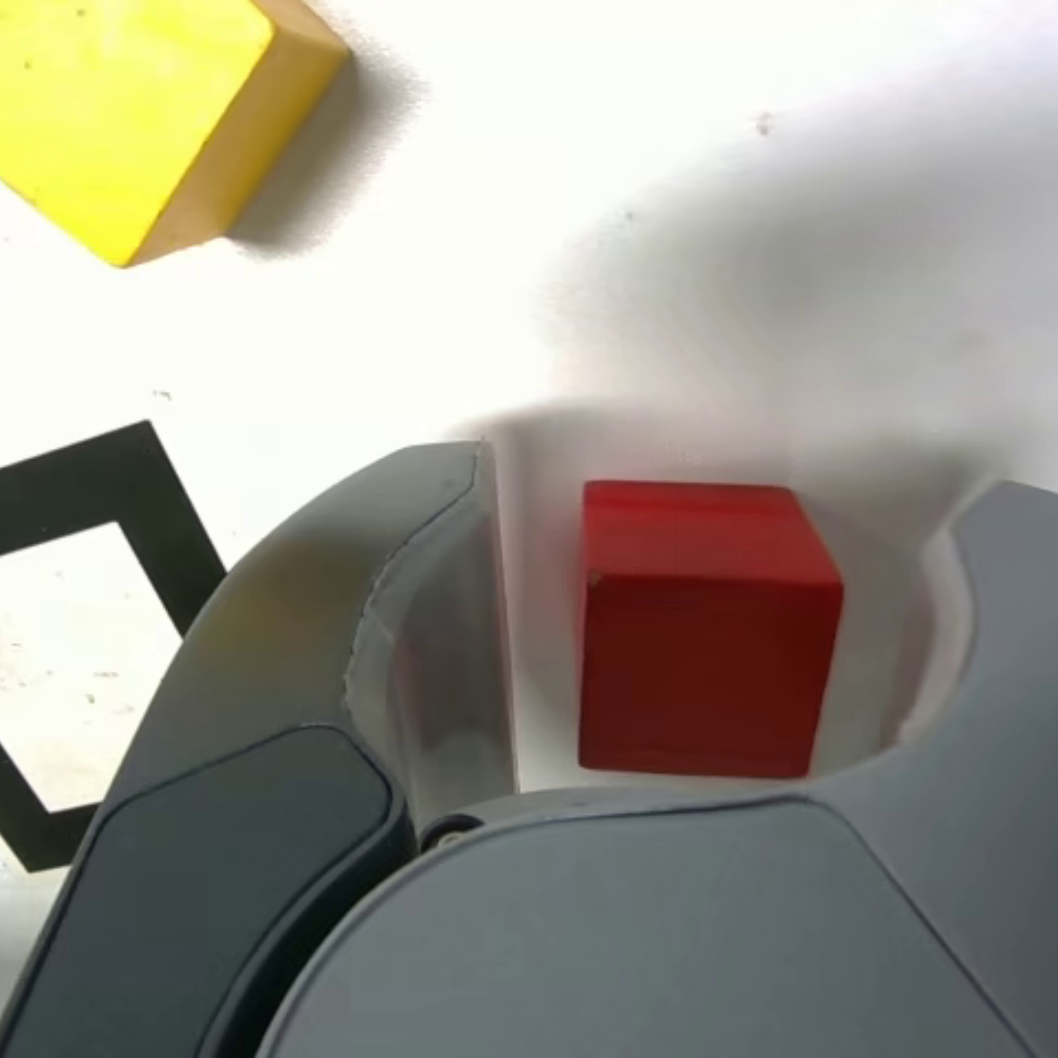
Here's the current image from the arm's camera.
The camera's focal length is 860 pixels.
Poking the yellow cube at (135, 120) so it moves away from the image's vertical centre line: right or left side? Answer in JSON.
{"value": "right"}
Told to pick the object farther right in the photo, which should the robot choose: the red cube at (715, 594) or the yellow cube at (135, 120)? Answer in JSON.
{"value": "the red cube"}
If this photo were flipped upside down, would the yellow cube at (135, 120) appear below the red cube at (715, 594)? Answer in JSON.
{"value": "yes"}
